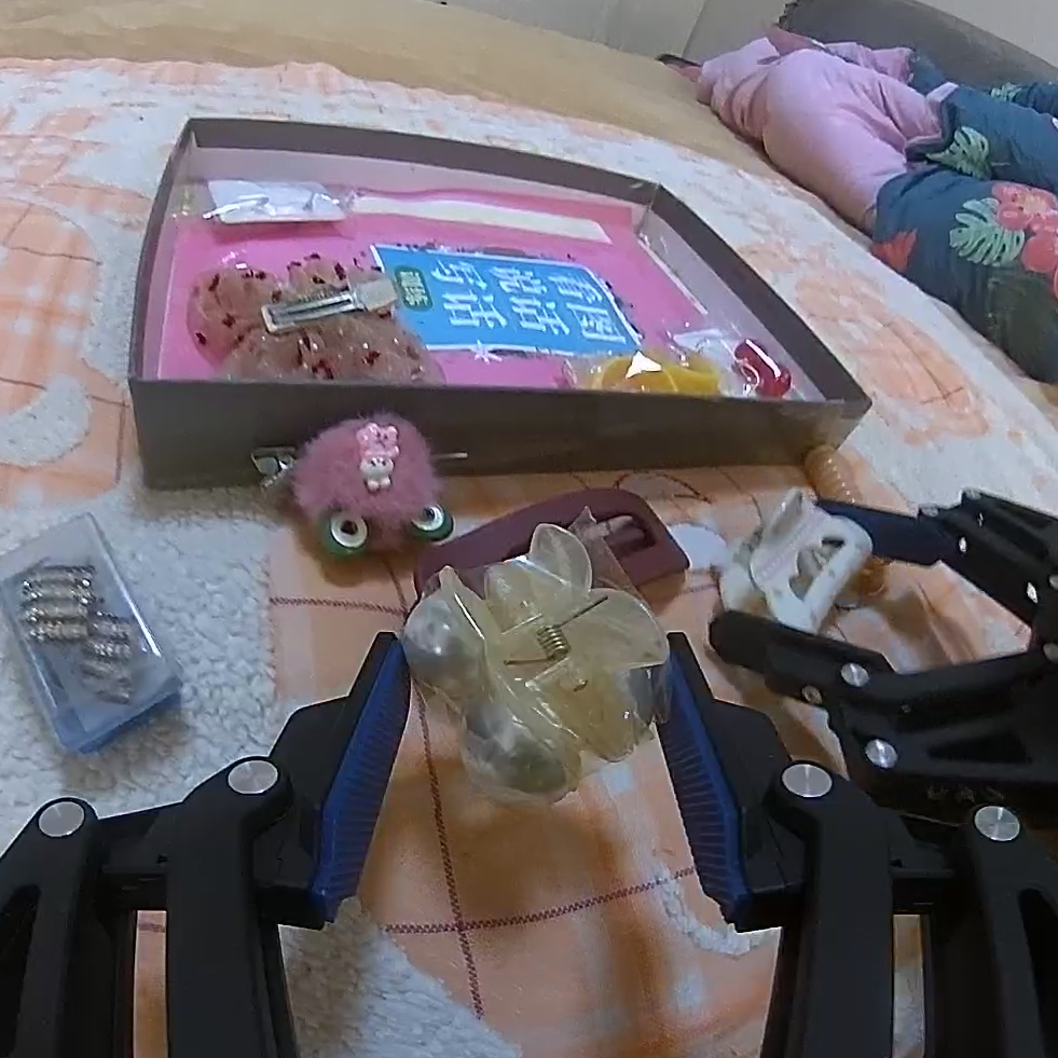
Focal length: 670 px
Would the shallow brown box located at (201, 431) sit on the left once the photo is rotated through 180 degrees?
no
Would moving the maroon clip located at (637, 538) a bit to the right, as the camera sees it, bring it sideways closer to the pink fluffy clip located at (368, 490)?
no
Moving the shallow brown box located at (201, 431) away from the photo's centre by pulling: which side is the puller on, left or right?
left
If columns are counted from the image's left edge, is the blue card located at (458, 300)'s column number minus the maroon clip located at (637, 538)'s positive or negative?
negative
